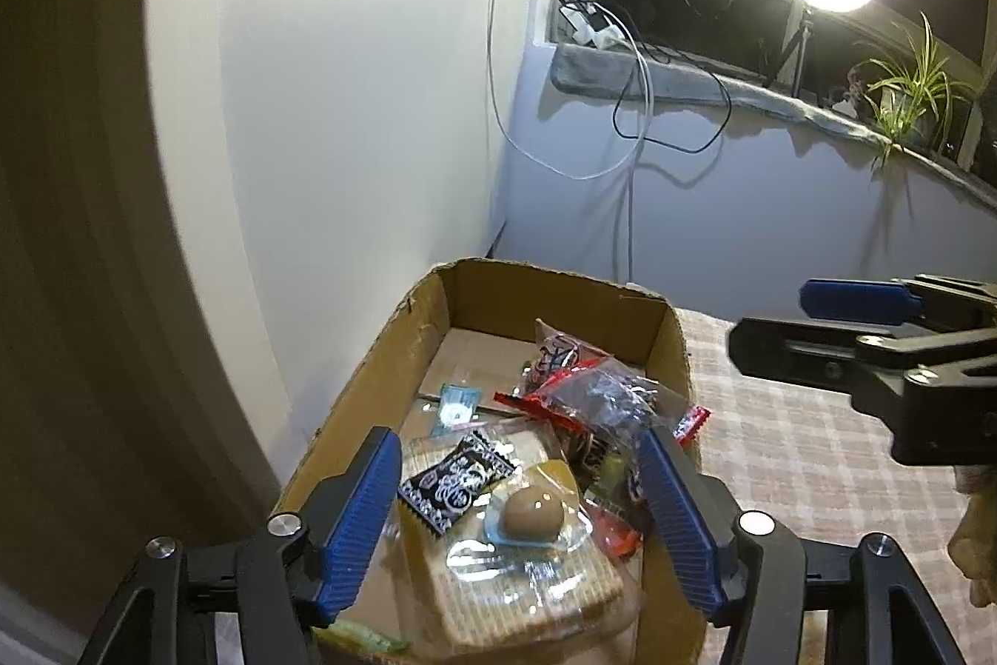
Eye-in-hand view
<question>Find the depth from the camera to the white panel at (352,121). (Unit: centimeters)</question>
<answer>about 24.3 centimeters</answer>
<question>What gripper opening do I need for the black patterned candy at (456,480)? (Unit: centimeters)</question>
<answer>about 2.3 centimeters</answer>
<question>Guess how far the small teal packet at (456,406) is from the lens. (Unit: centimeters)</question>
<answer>about 27.9 centimeters</answer>
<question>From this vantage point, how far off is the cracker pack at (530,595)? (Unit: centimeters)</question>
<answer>about 16.1 centimeters</answer>
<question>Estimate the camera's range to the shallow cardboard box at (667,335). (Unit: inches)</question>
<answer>about 11.7 inches</answer>
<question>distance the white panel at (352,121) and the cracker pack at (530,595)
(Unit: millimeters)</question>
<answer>about 266 millimeters</answer>
